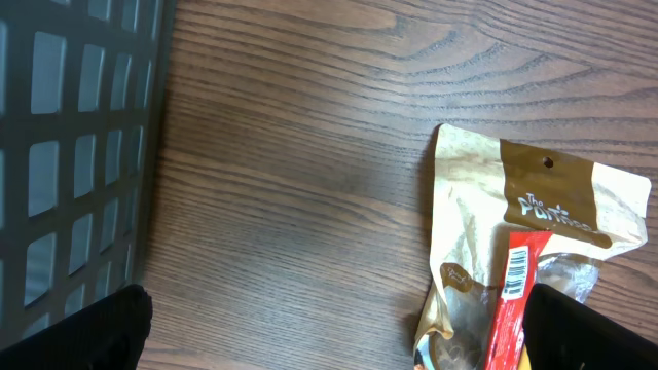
Give the fingertip-relative position of the grey basket at 85,46, gripper frame. Give it in inches. Reply in plain English. Go 4.1 in left, 2.5 in up and 3.2 in forward.
How far does the hand have to reach forward to get level with the brown pouch at 512,186 in inches? Reply in plain English. Roughly 4.7 in ahead of the tips.
What's the range from the camera to the barcode label at 517,258 in inches? Reply in plain English. Looks like 7.8 in.
Does the brown pouch at 512,186 appear on the left or right relative to the tool tip? Reply in plain English. I'd say right.
How far sideways must you move the gripper to be aligned with the barcode label at 517,258 in inches? Reply in plain English. Maybe 4.4 in right.
